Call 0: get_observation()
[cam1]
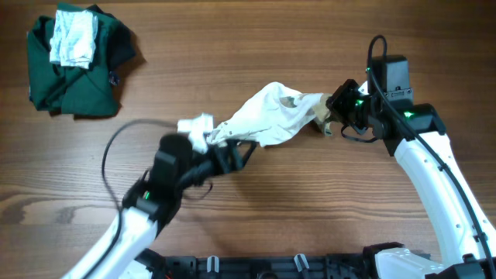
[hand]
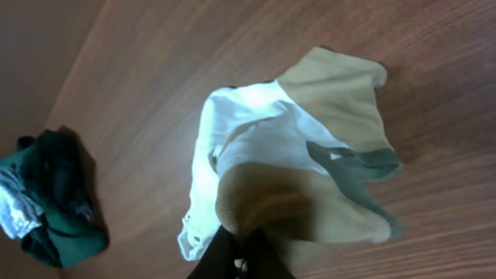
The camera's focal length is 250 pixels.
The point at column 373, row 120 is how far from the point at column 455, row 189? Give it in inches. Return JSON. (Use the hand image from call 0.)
{"estimate_in": 3}
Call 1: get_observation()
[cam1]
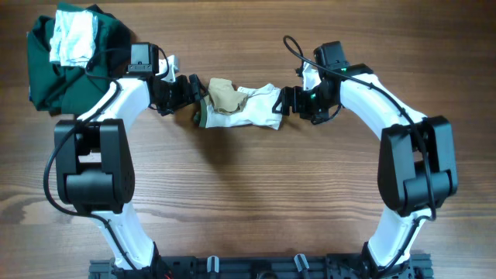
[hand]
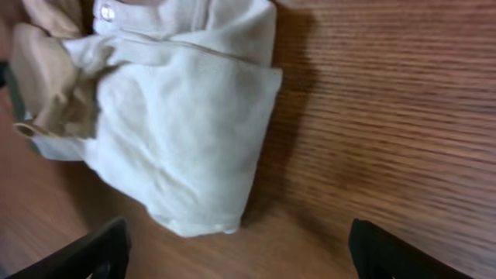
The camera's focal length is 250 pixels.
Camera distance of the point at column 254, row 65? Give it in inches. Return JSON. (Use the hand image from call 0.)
{"estimate_in": 11}
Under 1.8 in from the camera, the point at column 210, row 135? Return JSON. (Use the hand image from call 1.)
{"estimate": false}
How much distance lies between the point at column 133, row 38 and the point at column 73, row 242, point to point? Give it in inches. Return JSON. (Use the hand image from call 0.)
{"estimate_in": 17}
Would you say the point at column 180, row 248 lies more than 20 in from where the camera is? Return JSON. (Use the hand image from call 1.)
{"estimate": false}
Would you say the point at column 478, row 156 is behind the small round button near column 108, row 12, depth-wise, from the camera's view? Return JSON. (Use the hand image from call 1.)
{"estimate": false}
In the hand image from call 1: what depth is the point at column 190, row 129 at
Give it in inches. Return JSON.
{"estimate_in": 4}
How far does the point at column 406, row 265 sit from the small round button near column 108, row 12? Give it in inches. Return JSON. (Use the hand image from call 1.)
{"estimate_in": 6}
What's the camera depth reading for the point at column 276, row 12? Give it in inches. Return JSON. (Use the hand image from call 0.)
{"estimate_in": 10}
